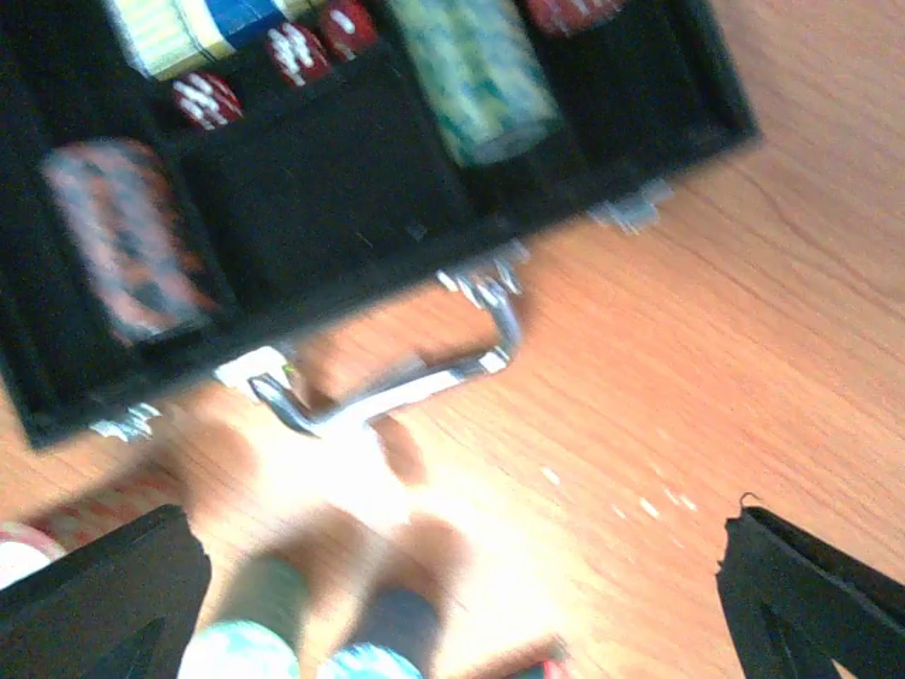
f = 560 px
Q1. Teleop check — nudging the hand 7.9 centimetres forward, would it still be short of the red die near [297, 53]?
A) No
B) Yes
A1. B

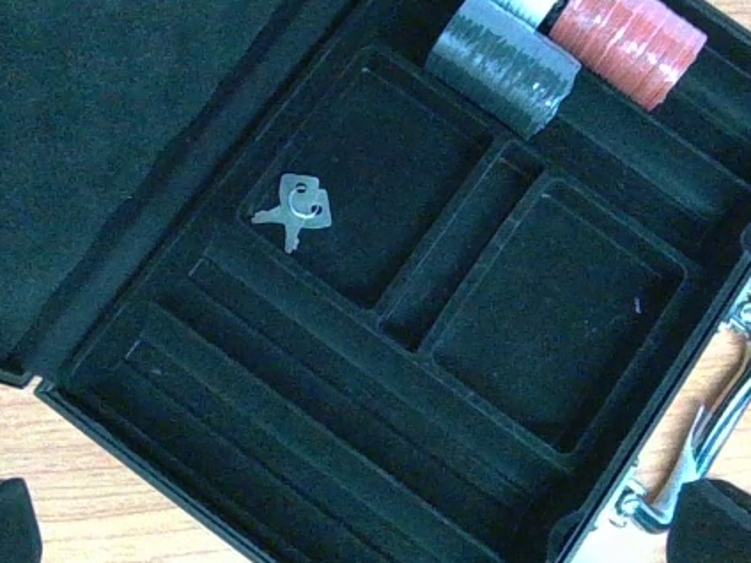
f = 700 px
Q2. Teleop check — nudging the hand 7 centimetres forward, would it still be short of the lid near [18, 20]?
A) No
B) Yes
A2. B

